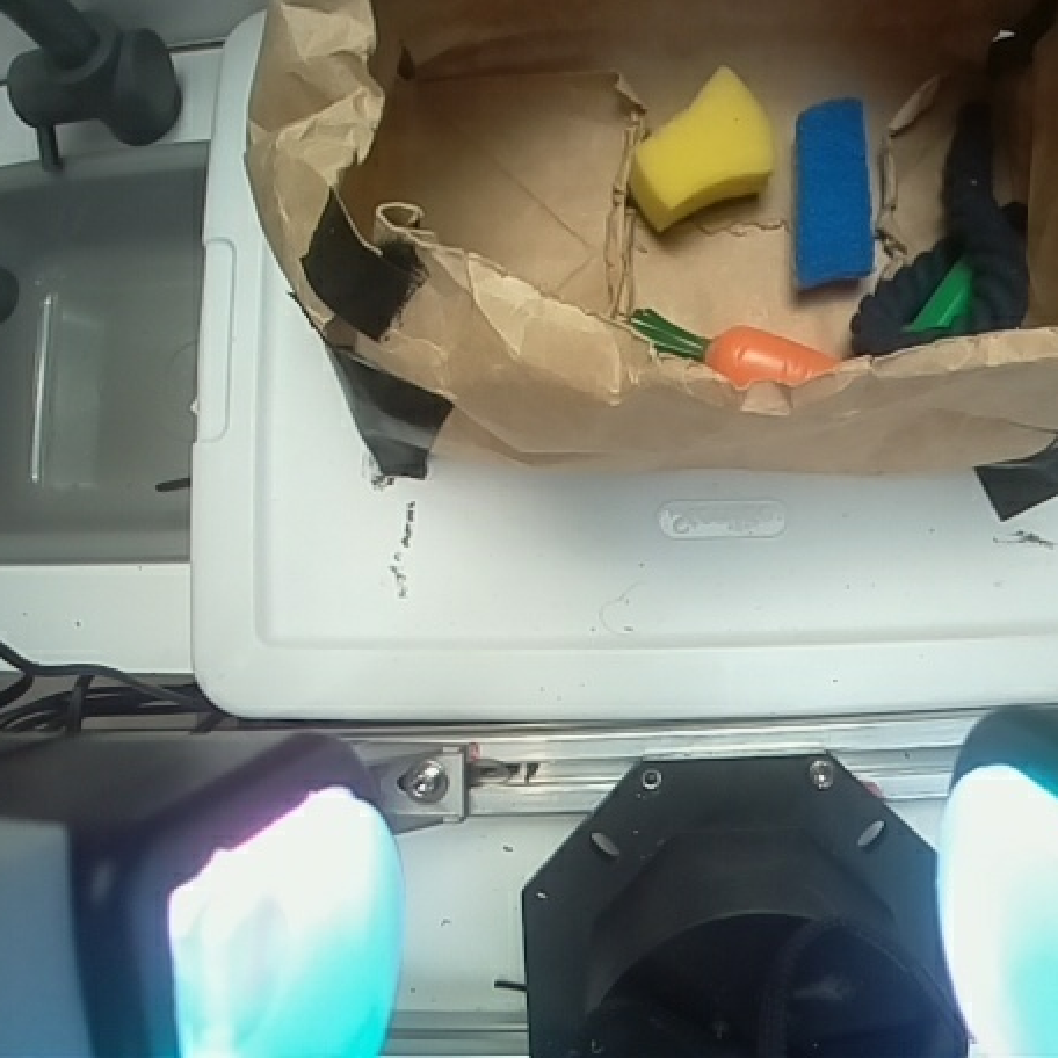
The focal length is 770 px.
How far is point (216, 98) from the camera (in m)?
0.33
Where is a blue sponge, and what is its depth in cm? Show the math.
Position in the image: (831, 175)
Edges: (797, 195), (869, 191)
Span in pixels = sqrt((869 - 797)^2 + (195 - 191)^2) = 72 px
True span: about 2.7 cm
Depth = focal length * true span / span in pixels = 770 * 2.7 / 72 = 28.9 cm
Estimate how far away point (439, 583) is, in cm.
29.2
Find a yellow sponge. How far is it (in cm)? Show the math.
Position in the image: (708, 154)
Edges: (645, 218), (760, 110)
Span in pixels = sqrt((760 - 645)^2 + (218 - 110)^2) = 158 px
True span: about 5.8 cm
Depth = focal length * true span / span in pixels = 770 * 5.8 / 158 = 28.3 cm
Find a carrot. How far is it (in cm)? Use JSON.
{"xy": [750, 356], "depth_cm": 27.4}
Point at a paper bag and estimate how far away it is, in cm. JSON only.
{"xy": [455, 96], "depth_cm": 30.3}
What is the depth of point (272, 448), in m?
0.30
